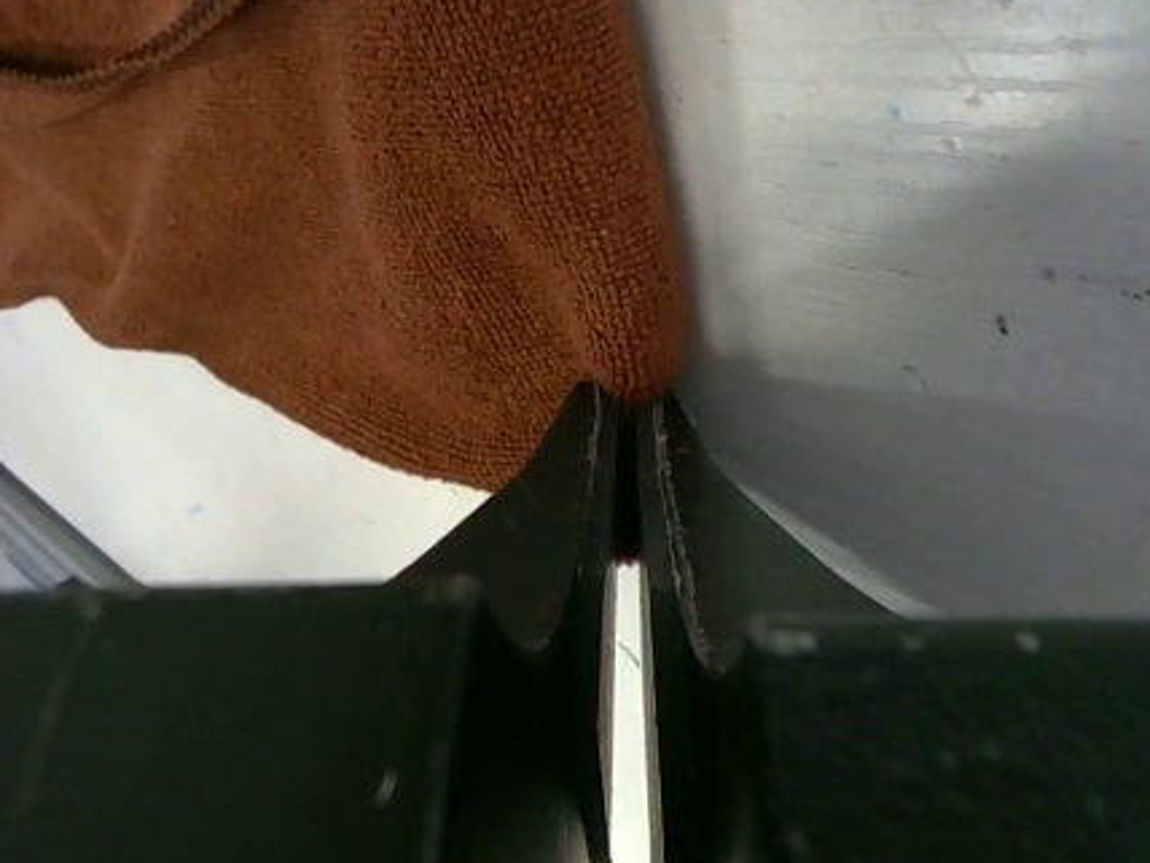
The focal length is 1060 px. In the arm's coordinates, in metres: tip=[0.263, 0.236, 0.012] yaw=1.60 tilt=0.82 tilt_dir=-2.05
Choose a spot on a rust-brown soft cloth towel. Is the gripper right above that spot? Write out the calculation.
Rust-brown soft cloth towel: pixel (245, 63)
Where the gripper would land: (650, 397)
Gap right in the image ≈ -0.066 m
Gap up in the image ≈ 0.040 m
Image right, in the arm's axes = (cos(yaw), sin(yaw)) = (cos(1.60), sin(1.60)) = (-0.029, 1.000)
Image up, in the arm's axes = (-sin(yaw), cos(yaw)) = (-1.000, -0.029)
Move = gap right × image right + gap up × image up = -0.066 × (-0.029, 1.000) + 0.040 × (-1.000, -0.029) = (-0.038, -0.067) m
Target = tip + move = (0.263, 0.236) + (-0.038, -0.067) = (0.225, 0.169) m
Length of the move = √((-0.038)² + (-0.067)²) = 0.077 m
Lined up (within 0.02 m)? 0.077 ≥ 0.02, so no
